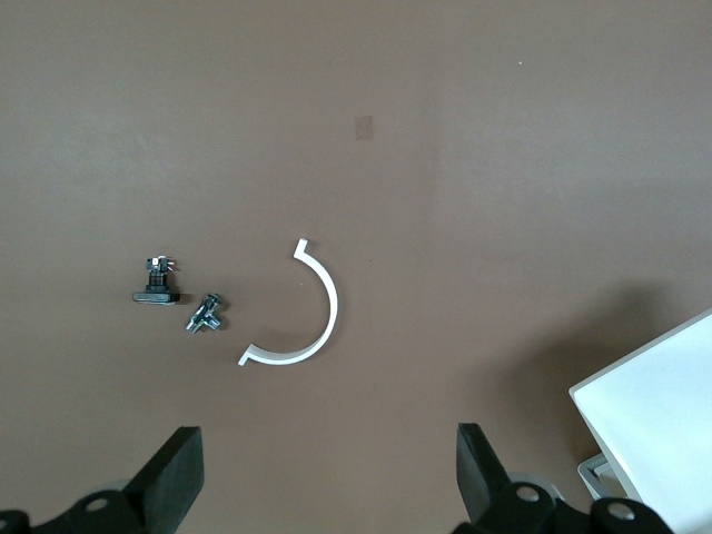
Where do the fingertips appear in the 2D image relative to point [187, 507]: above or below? above
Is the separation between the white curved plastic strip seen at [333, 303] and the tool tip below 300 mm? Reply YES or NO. NO
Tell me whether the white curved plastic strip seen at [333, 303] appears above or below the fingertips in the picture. above
